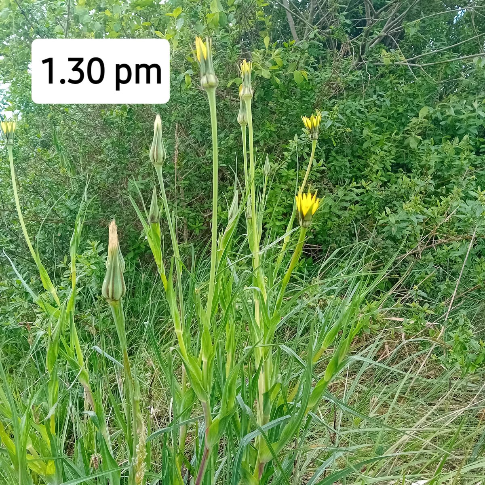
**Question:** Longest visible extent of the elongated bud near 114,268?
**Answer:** 52 mm

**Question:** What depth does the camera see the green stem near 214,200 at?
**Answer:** 487 mm

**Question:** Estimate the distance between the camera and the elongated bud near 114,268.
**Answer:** 430 mm

